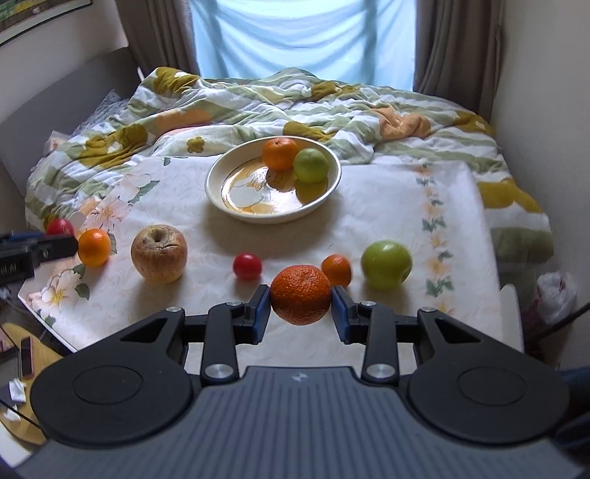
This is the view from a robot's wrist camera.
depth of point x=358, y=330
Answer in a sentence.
It's roughly 94 mm from the lens.

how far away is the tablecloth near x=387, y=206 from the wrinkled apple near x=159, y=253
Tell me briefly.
Straight line: 293 mm.

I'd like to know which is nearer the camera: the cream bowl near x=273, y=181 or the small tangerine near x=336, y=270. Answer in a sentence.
The small tangerine is closest.

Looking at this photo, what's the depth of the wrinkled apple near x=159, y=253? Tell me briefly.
Approximately 266 mm.

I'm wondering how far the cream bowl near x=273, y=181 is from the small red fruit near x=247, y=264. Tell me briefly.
Looks like 165 mm.

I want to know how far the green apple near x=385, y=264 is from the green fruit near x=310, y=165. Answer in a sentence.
My estimate is 179 mm.

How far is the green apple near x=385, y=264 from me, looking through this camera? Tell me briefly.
Roughly 255 mm.

